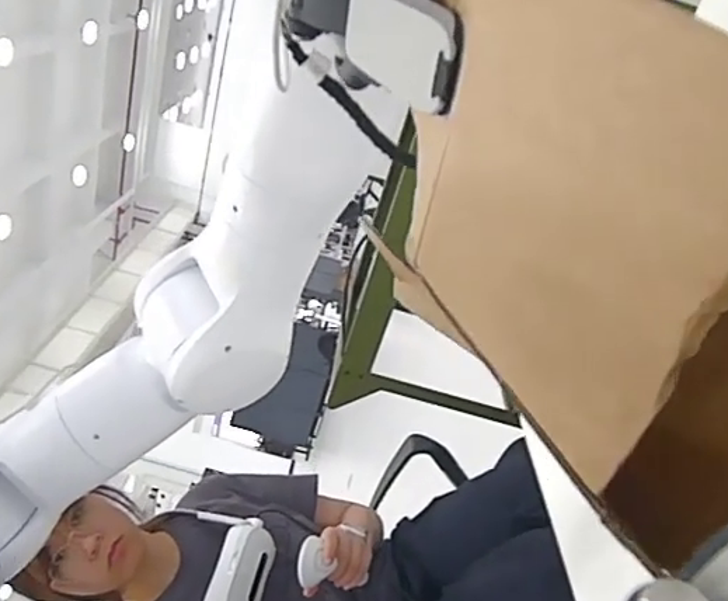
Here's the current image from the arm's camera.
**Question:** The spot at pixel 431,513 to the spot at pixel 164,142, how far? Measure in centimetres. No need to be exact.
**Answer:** 687cm

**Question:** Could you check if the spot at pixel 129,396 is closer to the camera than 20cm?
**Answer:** no

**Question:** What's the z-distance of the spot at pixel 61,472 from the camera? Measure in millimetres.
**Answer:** 500mm

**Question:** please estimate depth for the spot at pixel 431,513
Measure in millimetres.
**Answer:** 932mm

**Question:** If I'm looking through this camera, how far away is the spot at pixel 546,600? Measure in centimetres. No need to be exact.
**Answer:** 72cm

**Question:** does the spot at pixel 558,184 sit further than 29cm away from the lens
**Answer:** no

